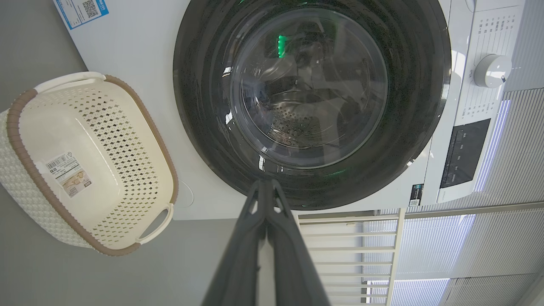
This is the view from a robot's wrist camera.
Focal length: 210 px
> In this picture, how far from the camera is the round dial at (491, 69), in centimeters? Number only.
29.9
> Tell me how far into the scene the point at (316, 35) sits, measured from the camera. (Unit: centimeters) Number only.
35.2
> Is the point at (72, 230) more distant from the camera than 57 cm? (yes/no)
No.
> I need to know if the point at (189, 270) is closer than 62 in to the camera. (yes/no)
Yes.
